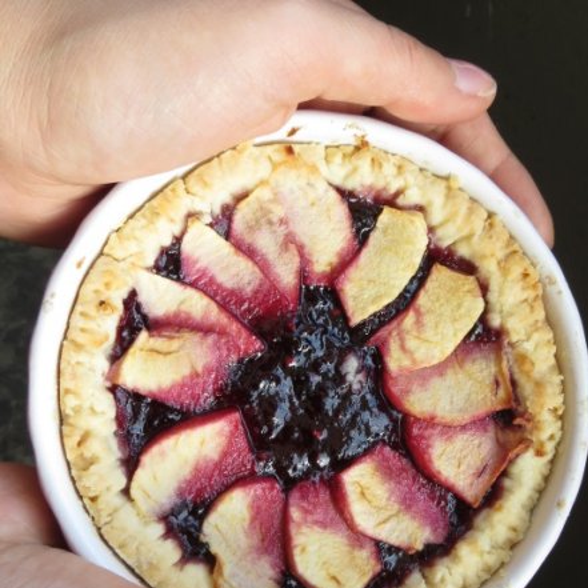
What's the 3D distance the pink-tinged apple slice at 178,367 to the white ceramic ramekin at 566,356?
9.2 cm
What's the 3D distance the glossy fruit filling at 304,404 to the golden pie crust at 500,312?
5.2 cm
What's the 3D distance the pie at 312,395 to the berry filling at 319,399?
0.2 cm
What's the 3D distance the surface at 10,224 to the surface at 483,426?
13.2 cm
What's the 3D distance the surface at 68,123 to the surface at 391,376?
9.4 cm
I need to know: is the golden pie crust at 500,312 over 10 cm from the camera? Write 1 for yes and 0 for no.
1
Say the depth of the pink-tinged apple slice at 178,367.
33.3 cm
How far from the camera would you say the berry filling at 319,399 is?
33.8 cm
